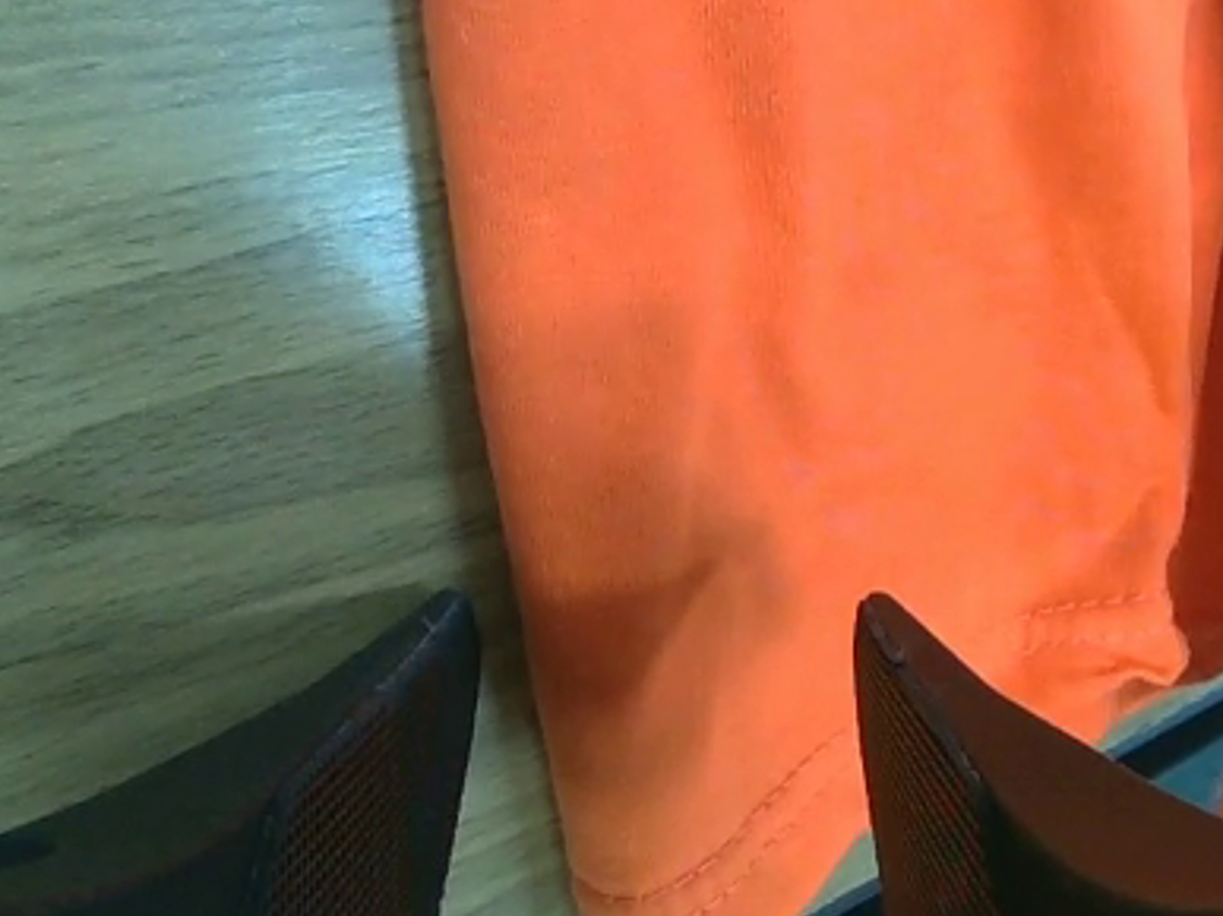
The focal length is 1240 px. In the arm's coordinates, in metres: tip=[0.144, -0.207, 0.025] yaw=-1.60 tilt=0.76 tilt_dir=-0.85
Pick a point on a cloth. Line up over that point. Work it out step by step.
Cloth: pixel (1006, 115)
Where the gripper would land: (633, 601)
Gap right in the picture ≈ 0.063 m
Gap up in the picture ≈ 0.054 m
Picture right, in the arm's axes = (cos(yaw), sin(yaw)) = (cos(-1.60), sin(-1.60)) = (-0.029, -1.000)
Picture up, in the arm's axes = (-sin(yaw), cos(yaw)) = (1.000, -0.029)
Move = gap right × picture right + gap up × picture up = 0.063 × (-0.029, -1.000) + 0.054 × (1.000, -0.029) = (0.052, -0.065) m
Goal = tip + move = (0.144, -0.207) + (0.052, -0.065) = (0.196, -0.272) m
Distance to move = √(0.052² + (-0.065)²) = 0.083 m
Lined up to begin with (within 0.02 m)? 0.083 ≥ 0.02, so no
